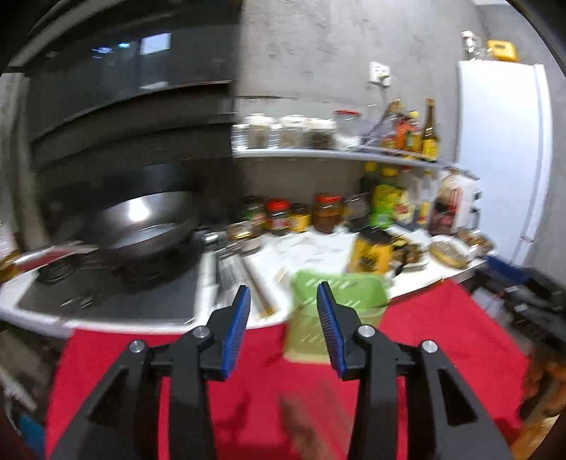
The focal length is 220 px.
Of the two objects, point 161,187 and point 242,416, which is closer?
point 242,416

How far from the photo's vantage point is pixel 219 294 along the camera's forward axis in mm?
462

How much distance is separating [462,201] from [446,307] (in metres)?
0.537

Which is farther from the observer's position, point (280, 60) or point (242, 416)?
point (280, 60)

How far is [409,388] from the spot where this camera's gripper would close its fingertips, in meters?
0.091

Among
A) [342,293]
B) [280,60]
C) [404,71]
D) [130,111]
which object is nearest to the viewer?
[342,293]

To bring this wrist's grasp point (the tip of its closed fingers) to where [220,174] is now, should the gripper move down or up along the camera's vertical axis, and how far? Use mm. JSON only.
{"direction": "up", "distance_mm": 238}

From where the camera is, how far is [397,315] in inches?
15.76

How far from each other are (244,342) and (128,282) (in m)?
0.347

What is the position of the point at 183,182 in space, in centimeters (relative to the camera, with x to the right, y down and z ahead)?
(-31.6, -18.0, 63.2)

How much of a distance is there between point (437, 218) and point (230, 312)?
88.2 cm

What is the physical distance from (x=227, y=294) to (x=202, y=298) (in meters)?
0.056

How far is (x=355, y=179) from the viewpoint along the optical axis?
2.504 ft

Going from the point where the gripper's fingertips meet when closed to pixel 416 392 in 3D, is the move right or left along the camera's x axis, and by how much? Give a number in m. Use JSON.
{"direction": "right", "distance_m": 0.046}

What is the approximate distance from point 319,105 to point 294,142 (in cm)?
19.3

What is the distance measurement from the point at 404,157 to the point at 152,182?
2.825ft

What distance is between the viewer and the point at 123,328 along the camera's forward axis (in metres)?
0.328

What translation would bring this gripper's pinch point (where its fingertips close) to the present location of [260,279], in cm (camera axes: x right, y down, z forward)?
(-5.4, 6.4, 39.1)

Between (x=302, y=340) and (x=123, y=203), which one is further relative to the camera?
(x=123, y=203)

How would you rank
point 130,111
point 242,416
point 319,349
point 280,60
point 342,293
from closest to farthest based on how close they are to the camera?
point 242,416
point 319,349
point 342,293
point 130,111
point 280,60

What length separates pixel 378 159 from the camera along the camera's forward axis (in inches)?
24.06

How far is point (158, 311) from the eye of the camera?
0.385 meters

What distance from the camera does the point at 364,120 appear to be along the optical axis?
23.10 inches

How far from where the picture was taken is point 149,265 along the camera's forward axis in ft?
1.591

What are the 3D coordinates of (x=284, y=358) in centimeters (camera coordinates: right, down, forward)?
(0.4, 20.0, 32.4)

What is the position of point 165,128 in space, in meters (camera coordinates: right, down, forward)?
(-0.348, -0.328, 0.521)

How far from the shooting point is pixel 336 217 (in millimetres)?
736
